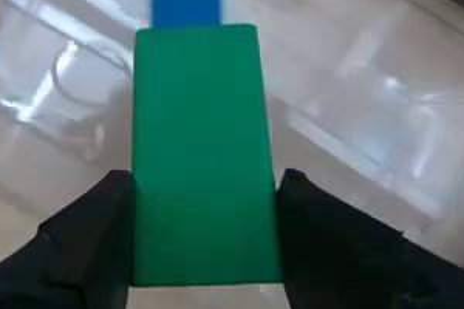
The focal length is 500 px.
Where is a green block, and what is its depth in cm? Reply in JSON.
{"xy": [203, 175], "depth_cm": 10.2}
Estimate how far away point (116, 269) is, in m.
0.08
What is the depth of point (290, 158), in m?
0.24
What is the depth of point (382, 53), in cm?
24.4
